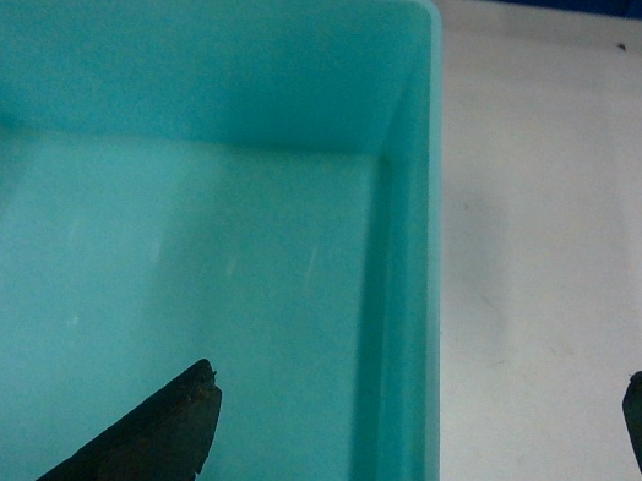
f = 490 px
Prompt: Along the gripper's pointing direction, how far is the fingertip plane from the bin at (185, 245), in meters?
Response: Approximately 0.148 meters.

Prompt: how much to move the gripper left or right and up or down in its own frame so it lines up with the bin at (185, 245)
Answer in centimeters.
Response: 11.0 centimeters left, then 4.8 centimeters down.

